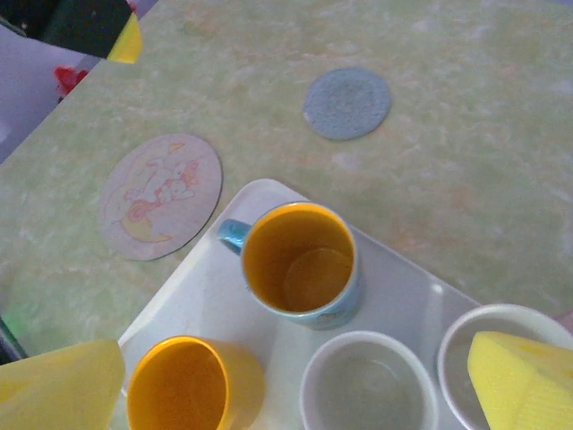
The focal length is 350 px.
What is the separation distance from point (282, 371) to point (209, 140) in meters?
0.30

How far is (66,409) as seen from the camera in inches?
2.85

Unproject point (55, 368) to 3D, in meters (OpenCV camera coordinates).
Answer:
(-0.050, 0.033, 0.073)

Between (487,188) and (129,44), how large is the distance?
0.34 meters

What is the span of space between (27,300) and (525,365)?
53.2cm

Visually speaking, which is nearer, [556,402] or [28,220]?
[556,402]

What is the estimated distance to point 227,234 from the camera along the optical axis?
284mm

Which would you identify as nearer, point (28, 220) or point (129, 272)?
point (129, 272)

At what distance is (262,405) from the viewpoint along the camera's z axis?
0.32 m

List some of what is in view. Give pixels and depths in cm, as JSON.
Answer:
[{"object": "grey-blue coaster", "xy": [346, 102], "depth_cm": 42.6}, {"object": "yellow cup", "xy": [176, 386], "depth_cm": 30.7}, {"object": "white cup", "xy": [367, 386], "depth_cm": 29.9}]

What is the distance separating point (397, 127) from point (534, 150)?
13.9 cm

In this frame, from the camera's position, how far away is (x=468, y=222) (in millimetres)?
340

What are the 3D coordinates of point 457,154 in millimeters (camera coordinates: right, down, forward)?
(180, -65, 370)

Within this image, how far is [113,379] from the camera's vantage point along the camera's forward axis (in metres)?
0.09

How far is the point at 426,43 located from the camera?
0.44 m

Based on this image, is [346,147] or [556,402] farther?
[346,147]

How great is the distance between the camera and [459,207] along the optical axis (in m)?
0.35

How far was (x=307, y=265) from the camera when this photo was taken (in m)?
0.35
